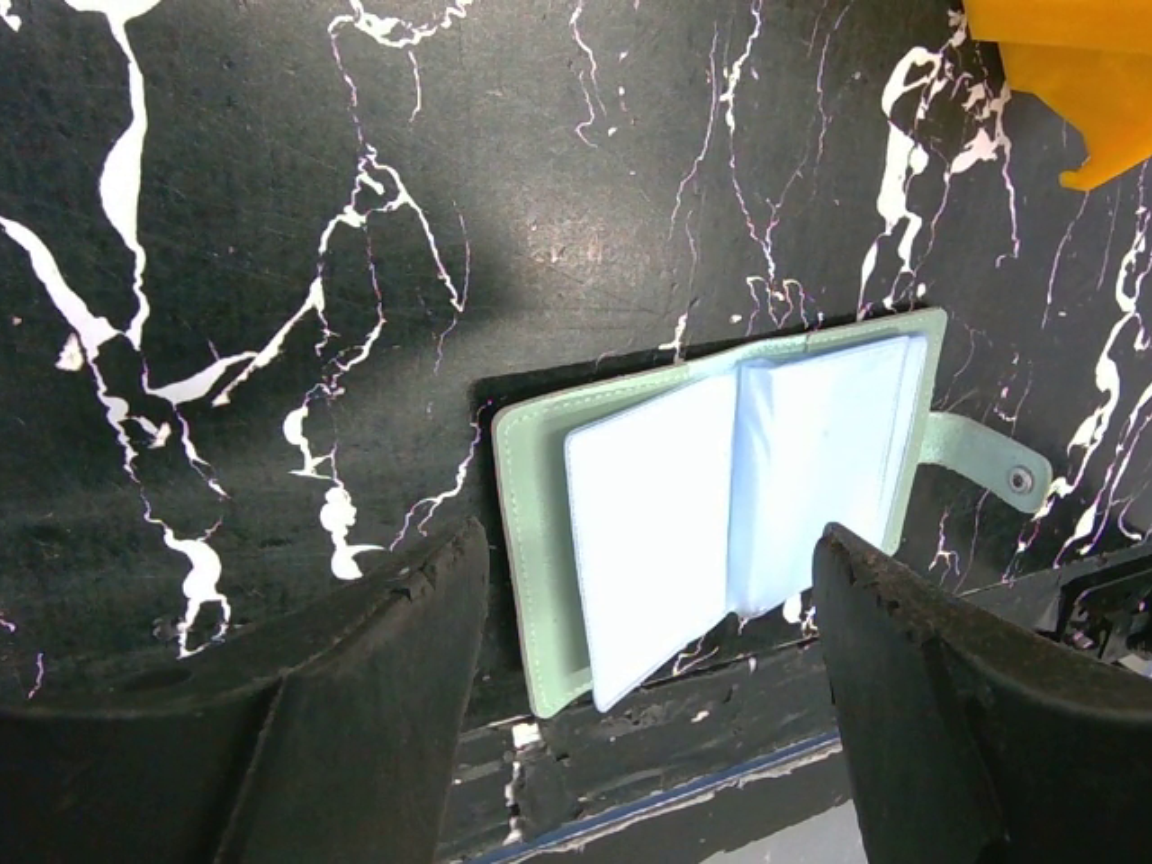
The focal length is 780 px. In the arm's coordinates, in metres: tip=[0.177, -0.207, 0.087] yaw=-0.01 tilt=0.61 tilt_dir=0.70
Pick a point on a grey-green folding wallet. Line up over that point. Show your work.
Grey-green folding wallet: pixel (951, 441)
Where the gripper would land: (533, 405)
Offset right in the image ≈ 0.157 m
Offset up in the image ≈ -0.048 m
Image right, in the arm's axes = (cos(yaw), sin(yaw)) = (cos(-0.01), sin(-0.01)) = (1.000, -0.010)
Image up, in the arm's axes = (-sin(yaw), cos(yaw)) = (0.010, 1.000)
Move = offset right × image right + offset up × image up = 0.157 × (1.000, -0.010) + (-0.048) × (0.010, 1.000) = (0.157, -0.050) m
Goal = tip + move = (0.177, -0.207) + (0.157, -0.050) = (0.334, -0.257) m
Distance to move = √(0.157² + (-0.050)²) = 0.165 m
Already lined up (within 0.02 m)? 0.165 ≥ 0.02, so no
